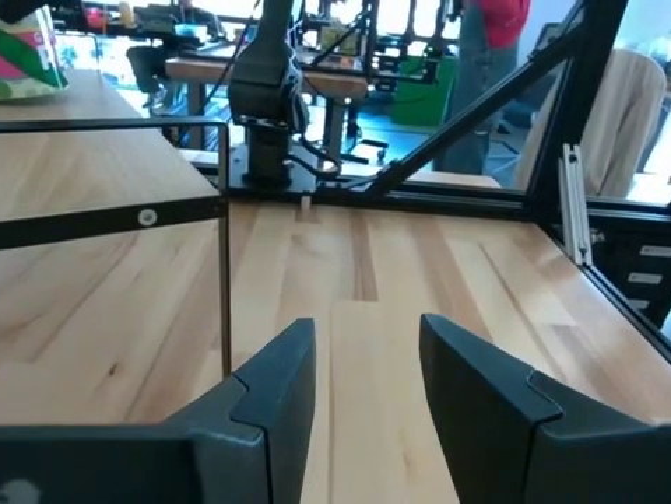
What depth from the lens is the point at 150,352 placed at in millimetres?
319

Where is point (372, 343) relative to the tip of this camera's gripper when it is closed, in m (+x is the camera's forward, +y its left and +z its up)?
(0.246, -0.021, -0.052)

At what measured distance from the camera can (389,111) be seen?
364.2 cm

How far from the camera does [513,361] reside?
7.9 centimetres

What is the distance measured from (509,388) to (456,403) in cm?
1.7

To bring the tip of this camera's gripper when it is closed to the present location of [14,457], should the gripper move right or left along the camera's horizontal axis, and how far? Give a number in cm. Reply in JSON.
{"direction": "left", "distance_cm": 3.3}

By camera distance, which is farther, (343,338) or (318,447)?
(343,338)

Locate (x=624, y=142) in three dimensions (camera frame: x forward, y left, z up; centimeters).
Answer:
(210.5, -132.8, 50.6)

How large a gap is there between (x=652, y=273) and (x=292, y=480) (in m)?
0.720

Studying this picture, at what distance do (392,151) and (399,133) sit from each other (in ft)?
0.960

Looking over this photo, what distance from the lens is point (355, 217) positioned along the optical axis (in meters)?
0.569

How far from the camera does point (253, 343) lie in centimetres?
34.1

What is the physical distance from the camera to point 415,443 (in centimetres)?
27.6

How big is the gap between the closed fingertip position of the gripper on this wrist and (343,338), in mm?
252

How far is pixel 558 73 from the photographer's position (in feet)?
1.761

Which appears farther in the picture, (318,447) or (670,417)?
(670,417)

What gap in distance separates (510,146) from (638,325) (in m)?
3.523

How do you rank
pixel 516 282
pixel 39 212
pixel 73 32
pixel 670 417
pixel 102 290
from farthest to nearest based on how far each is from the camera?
pixel 73 32 > pixel 516 282 > pixel 102 290 > pixel 670 417 > pixel 39 212

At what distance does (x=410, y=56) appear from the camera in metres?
2.195

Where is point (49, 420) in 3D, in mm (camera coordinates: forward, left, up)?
(259, 169, -99)

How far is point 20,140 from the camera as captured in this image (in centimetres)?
25.2

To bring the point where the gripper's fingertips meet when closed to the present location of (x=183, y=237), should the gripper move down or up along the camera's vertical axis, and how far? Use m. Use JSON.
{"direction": "up", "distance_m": 0.036}

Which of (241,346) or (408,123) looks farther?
(408,123)

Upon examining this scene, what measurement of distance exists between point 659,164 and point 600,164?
1750 millimetres

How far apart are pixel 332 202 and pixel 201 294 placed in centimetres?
25.4

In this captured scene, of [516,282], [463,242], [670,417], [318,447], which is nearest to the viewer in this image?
[318,447]

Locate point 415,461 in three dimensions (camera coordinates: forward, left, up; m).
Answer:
(0.265, -0.047, -0.123)
